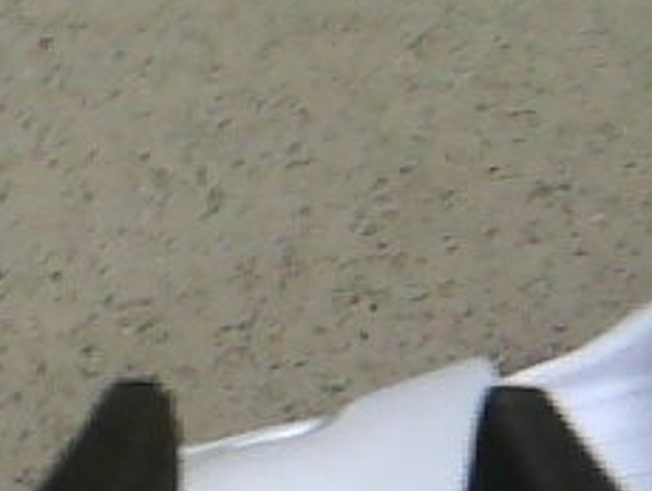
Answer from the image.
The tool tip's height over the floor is 182 mm.
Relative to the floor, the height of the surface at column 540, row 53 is 0 mm.
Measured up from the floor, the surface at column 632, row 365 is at 49 mm.
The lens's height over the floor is 280 mm.
